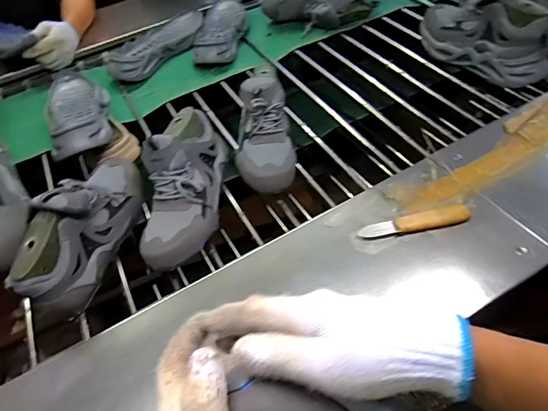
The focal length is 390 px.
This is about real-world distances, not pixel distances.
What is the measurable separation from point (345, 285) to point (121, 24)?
3.630 feet

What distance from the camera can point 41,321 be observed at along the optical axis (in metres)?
0.787

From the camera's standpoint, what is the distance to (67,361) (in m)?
0.544

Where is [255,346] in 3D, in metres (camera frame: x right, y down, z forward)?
(-0.012, 0.094, 0.262)

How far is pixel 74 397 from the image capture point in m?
0.548

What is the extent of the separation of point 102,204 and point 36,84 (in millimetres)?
637

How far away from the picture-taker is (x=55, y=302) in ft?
1.763

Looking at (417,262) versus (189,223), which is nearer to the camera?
(417,262)

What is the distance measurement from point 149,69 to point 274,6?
361 mm

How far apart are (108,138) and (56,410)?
0.443 metres

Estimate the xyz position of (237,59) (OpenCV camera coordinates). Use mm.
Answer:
(-92, -374, 1007)

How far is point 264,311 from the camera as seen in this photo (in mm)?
292

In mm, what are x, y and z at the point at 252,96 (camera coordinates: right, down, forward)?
(-35, -181, 654)

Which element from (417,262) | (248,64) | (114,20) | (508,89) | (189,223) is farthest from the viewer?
(114,20)

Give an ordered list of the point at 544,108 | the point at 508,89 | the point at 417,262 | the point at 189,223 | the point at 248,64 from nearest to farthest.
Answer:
the point at 417,262
the point at 189,223
the point at 544,108
the point at 508,89
the point at 248,64

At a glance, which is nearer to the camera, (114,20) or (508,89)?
(508,89)

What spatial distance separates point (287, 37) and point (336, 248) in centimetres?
71.9

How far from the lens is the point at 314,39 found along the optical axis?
104.5cm

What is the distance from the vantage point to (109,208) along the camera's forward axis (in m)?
0.627

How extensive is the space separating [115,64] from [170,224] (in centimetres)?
55.7

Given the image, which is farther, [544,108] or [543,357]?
[544,108]

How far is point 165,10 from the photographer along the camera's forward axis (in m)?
1.219

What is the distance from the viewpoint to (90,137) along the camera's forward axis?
2.260 ft
